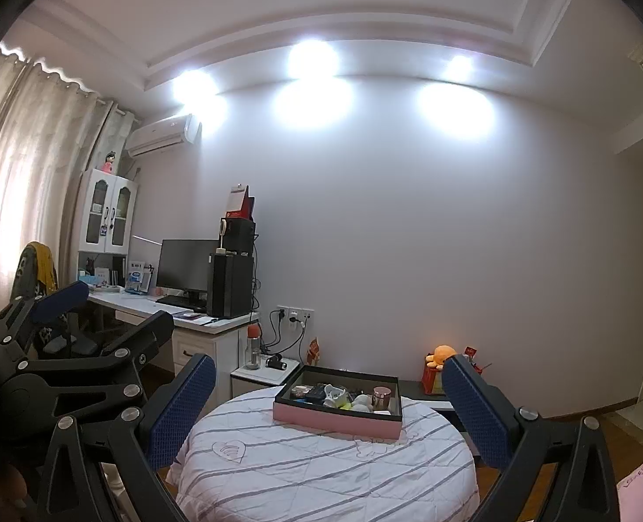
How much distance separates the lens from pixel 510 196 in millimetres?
1471

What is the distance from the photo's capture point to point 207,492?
26.0 centimetres

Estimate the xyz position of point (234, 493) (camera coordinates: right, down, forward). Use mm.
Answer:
(-131, 333, 269)

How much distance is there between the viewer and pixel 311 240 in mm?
1720

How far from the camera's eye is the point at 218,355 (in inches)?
49.35

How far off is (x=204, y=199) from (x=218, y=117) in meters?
0.767

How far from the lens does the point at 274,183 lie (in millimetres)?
1802

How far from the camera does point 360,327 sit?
1625 millimetres

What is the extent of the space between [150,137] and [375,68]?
79.18 inches

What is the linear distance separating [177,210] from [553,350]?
3088mm

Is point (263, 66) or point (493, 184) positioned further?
point (263, 66)

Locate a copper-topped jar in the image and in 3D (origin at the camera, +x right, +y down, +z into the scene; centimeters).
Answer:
(381, 397), at (14.7, 33.0, 58.7)

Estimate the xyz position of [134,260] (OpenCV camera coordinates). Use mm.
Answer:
(-1721, -34, 2066)

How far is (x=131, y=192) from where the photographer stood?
2.062 m

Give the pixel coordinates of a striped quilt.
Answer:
(323, 475)

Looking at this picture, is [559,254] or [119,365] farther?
[559,254]

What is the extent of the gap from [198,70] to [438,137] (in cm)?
193.5

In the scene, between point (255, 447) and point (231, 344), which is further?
point (231, 344)

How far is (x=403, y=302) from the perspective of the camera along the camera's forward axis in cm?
158.2
